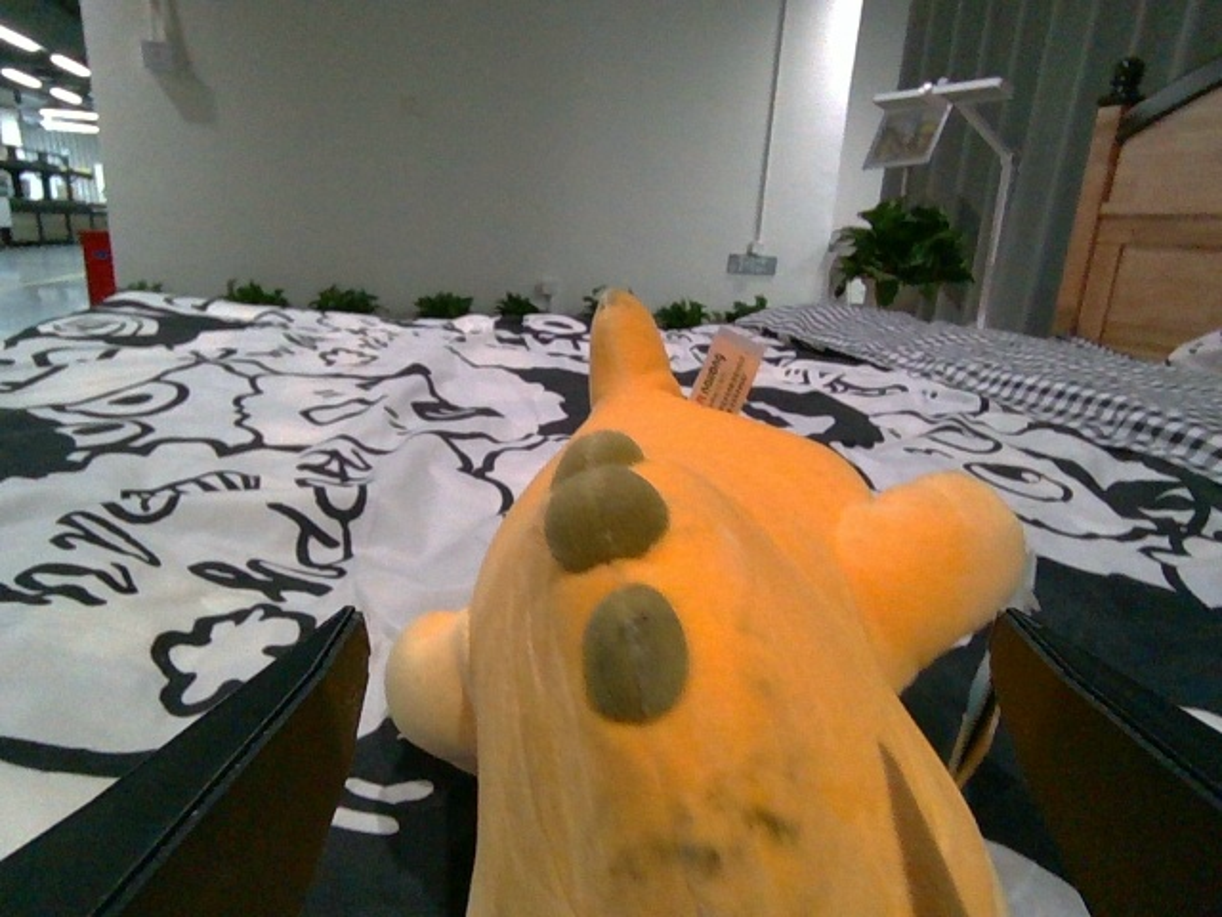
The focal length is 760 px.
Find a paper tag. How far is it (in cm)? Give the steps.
Location: (726, 373)
Edges: (705, 361), (753, 381)
Size in pixels = √((753 - 705)² + (381 - 361)²) = 52 px
Real size ≈ 2.1 cm
Distance = focal length × real size / size in pixels = 760 × 2.1 / 52 = 30.7 cm
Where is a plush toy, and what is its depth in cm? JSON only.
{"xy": [764, 554], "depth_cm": 14.7}
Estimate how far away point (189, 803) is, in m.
0.065
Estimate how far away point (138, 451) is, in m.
0.545
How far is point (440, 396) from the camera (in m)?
0.770
